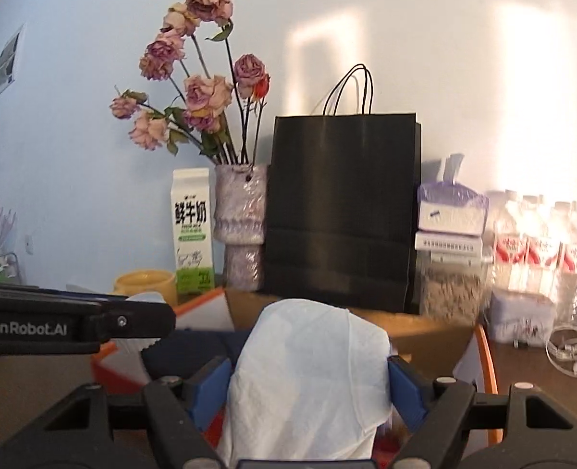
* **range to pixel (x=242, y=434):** 10.4 cm
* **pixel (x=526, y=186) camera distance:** 52.5 cm
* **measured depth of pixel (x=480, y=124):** 54.9 cm
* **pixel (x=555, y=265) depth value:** 47.7 cm
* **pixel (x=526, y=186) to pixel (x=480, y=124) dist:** 13.8 cm
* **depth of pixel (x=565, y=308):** 48.0 cm
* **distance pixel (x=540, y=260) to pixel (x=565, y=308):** 11.1 cm
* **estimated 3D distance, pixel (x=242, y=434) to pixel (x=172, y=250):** 85.2 cm
